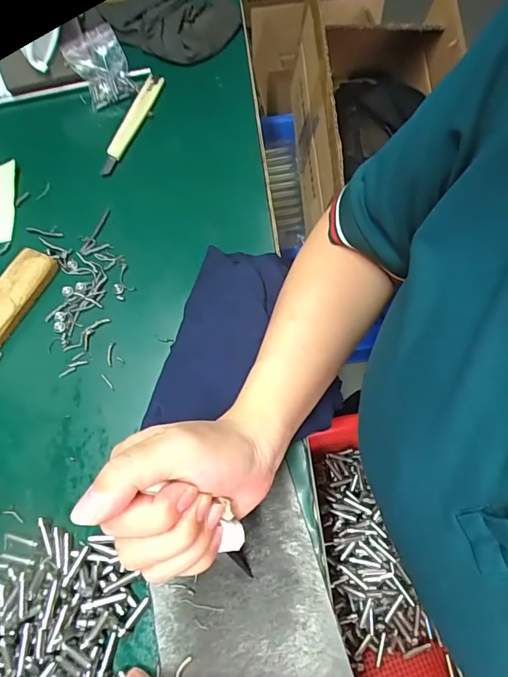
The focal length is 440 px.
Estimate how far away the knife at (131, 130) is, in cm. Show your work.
Opposite edges: (158, 77), (102, 176)
Physical size across the view ≈ 12.5 cm
Size in the image = √((158 − 102)² + (176 − 77)²) = 114 px
Distance from the camera = focal length × physical size / size in the image = 440 × 12.5 / 114 = 48.2 cm
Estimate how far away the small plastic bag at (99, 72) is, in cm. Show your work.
Opposite edges: (83, 33), (118, 102)
Physical size across the view ≈ 8.7 cm
Size in the image = √((118 − 83)² + (102 − 33)²) = 77 px
Distance from the camera = focal length × physical size / size in the image = 440 × 8.7 / 77 = 49.7 cm
